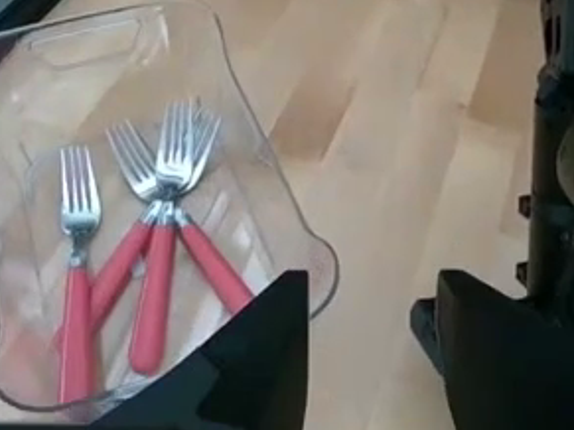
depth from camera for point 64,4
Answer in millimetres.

585 mm

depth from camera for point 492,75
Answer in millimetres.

546 mm

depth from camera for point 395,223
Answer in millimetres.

461 mm

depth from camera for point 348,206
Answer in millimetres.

469 mm

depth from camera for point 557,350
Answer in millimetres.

74 mm

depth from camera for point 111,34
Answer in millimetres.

435 mm

